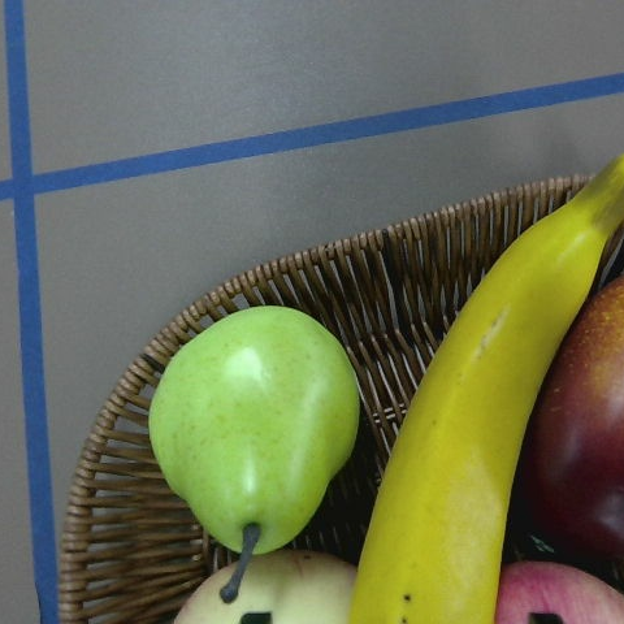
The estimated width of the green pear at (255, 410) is 7 centimetres.
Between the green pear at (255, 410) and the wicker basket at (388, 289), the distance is 9 centimetres.
